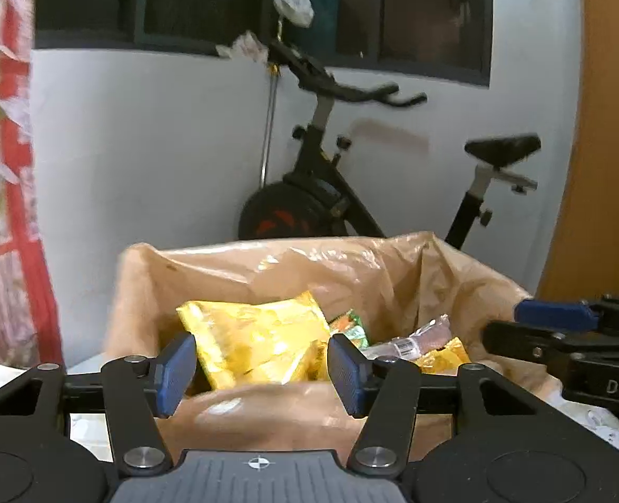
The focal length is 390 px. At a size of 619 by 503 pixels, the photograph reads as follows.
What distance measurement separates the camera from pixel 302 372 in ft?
0.836

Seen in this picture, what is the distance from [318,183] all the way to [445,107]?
1.773 feet

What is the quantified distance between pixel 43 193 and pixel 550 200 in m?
1.527

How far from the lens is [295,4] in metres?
1.448

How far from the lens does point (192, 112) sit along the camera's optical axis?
4.175 ft

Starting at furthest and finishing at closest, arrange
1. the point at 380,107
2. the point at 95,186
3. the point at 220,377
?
1. the point at 380,107
2. the point at 95,186
3. the point at 220,377

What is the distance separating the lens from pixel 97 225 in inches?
40.58

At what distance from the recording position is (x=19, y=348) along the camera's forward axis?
54.7 centimetres

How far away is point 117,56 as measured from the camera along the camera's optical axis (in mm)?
947

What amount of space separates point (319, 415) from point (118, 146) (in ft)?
3.645

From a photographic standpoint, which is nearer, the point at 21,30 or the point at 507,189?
the point at 21,30

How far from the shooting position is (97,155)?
38.52 inches

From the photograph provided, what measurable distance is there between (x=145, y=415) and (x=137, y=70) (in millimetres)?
1223

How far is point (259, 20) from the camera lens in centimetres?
157.5

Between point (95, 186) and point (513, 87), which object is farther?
point (513, 87)

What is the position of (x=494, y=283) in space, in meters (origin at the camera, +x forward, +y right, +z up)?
(0.308, 0.158, -0.027)

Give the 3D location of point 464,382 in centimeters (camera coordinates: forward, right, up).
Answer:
(9.0, 4.0, -3.2)
